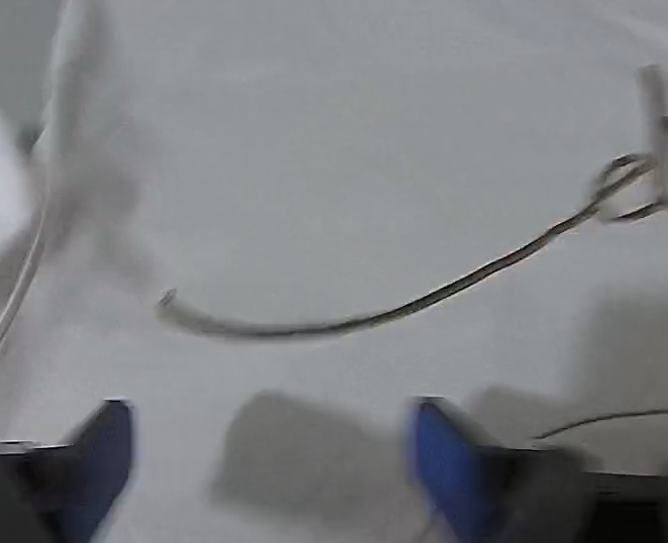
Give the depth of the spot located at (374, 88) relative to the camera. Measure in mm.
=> 325
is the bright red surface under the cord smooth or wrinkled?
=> The surface under the cord isn't red, it's a whitish grey and looks mostly smooth.
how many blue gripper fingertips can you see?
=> There are two blue gripper fingertips in view.
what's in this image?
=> A dark cord with a loop at its right end lies across a pale grey-white surface, with a gripper's two blue-tipped fingers at the bottom, a thin dark strand at lower right and a thin pale cord at the left edge.
